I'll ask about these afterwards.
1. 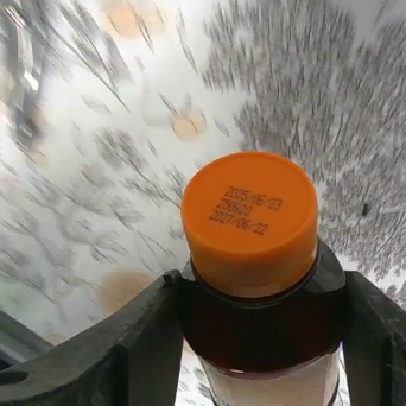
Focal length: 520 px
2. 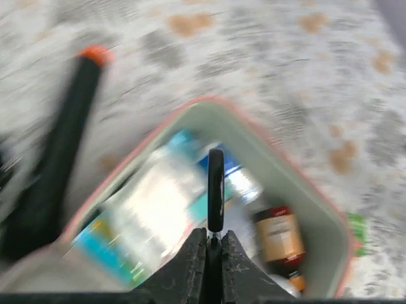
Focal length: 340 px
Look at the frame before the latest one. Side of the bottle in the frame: right.
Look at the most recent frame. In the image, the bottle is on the right.
